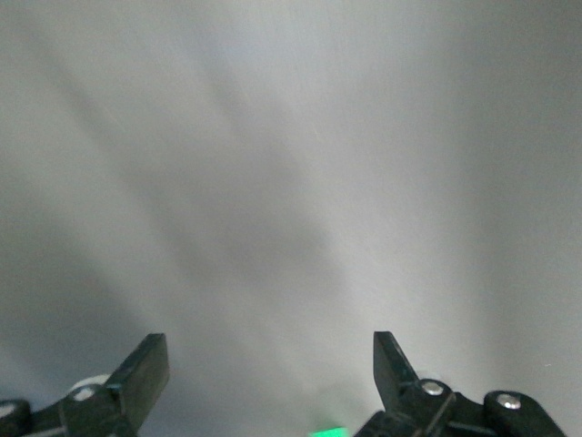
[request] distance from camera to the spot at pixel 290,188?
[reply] 26 centimeters
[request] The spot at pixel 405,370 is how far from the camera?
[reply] 12 centimeters
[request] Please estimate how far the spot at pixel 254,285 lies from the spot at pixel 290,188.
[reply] 9 centimeters
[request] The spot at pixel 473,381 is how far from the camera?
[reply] 37 centimeters
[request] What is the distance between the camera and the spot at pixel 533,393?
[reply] 39 centimeters
